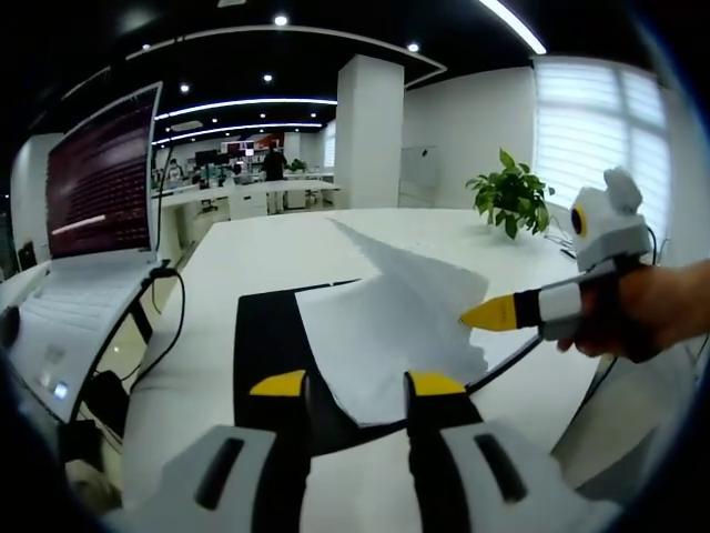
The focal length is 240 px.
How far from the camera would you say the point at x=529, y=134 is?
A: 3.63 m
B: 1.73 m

B

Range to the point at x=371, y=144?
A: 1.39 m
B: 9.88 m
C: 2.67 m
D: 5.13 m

C

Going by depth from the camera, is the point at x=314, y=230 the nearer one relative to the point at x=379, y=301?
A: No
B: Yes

A

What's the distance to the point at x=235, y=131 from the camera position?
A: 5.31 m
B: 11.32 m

A

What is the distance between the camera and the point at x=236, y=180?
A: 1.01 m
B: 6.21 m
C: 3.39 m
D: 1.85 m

C

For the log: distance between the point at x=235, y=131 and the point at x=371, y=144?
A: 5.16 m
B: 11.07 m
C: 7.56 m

A

